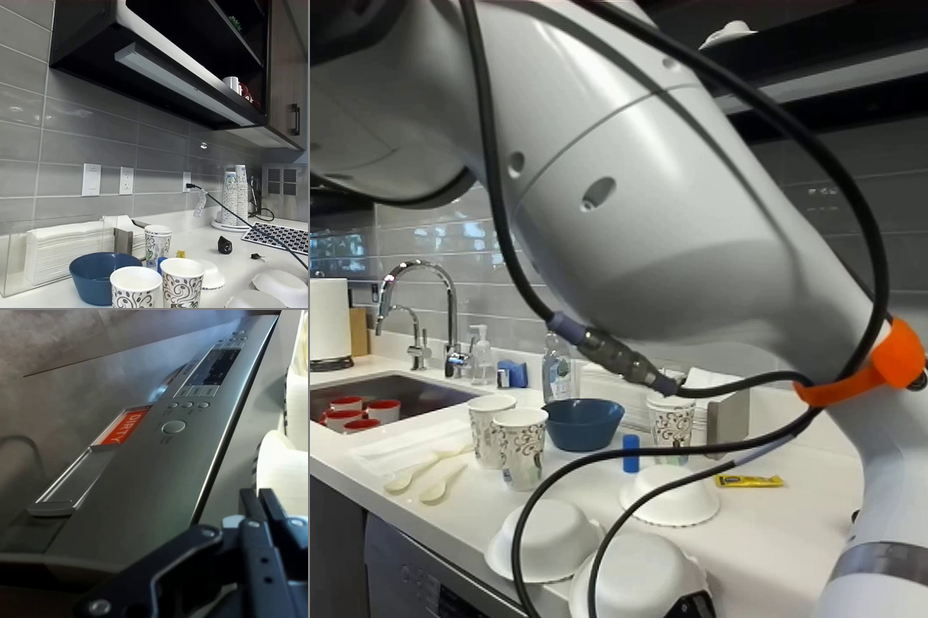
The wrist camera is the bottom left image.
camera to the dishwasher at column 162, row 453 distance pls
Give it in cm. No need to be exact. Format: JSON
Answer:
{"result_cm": 27}
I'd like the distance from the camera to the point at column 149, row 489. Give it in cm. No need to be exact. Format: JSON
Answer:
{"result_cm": 24}
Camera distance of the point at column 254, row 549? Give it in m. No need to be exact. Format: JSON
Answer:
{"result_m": 0.10}
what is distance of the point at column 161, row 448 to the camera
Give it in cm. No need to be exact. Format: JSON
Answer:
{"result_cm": 28}
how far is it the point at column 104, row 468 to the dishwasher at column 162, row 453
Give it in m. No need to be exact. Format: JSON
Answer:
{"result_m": 0.05}
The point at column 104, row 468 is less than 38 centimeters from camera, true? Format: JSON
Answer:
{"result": true}
